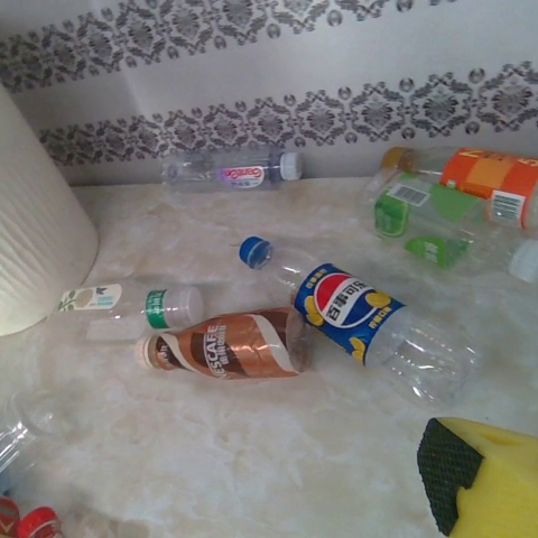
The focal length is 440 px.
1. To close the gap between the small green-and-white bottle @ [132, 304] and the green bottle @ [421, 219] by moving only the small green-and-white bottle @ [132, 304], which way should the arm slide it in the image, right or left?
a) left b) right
b) right
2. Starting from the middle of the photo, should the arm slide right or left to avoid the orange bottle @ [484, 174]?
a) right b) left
b) left
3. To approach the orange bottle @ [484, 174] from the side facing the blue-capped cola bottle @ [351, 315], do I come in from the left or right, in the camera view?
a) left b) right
a) left
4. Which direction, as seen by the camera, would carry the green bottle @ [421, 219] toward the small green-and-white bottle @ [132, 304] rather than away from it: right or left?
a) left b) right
a) left
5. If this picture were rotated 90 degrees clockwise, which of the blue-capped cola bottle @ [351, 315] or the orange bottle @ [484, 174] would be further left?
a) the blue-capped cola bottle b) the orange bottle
a) the blue-capped cola bottle
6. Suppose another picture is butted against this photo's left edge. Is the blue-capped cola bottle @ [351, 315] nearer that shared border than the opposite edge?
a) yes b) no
b) no
